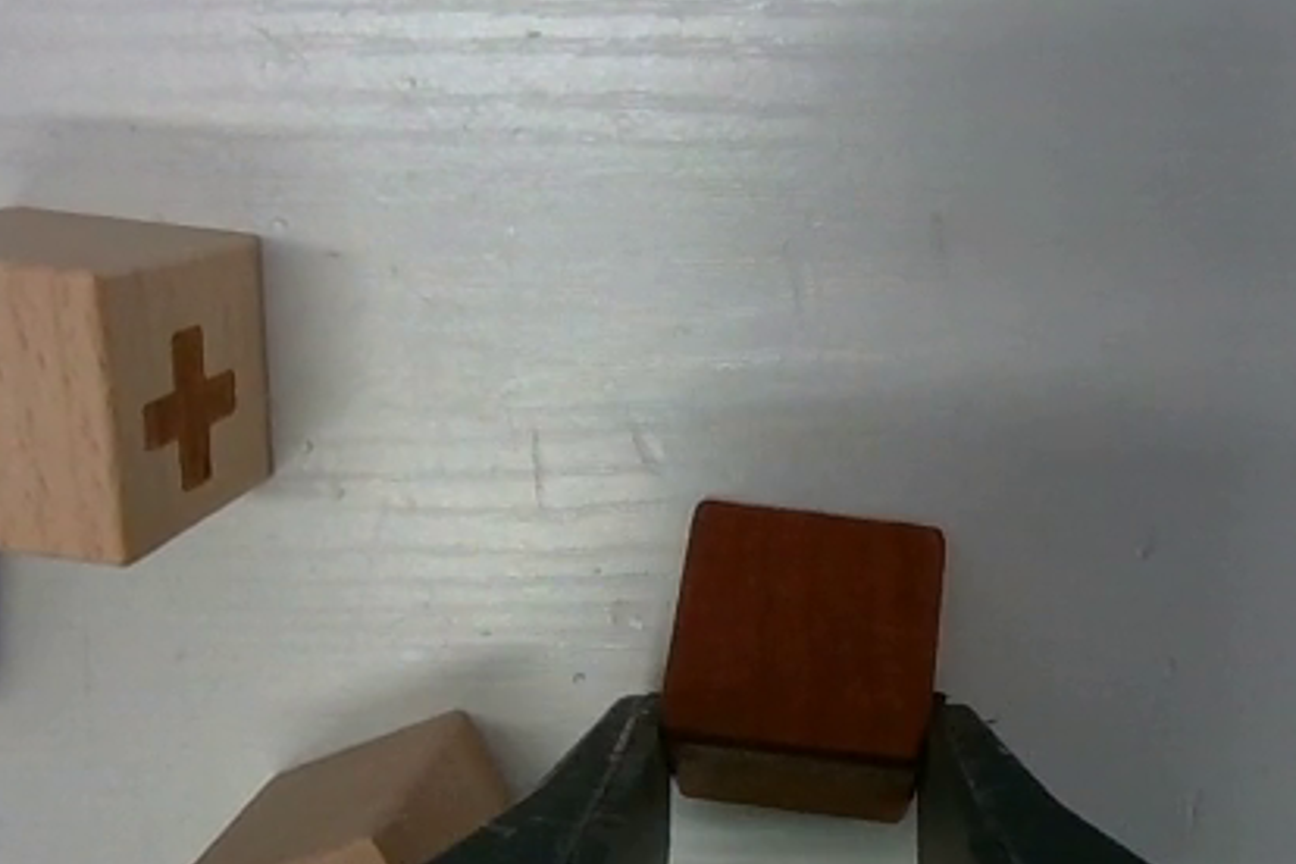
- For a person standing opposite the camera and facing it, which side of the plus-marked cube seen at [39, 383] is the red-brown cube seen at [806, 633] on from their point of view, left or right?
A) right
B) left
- B) left
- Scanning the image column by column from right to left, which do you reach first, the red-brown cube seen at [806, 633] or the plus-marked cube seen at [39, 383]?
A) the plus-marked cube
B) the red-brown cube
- B) the red-brown cube
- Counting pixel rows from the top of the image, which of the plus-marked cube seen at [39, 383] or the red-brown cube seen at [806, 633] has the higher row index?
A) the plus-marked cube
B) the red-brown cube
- B) the red-brown cube
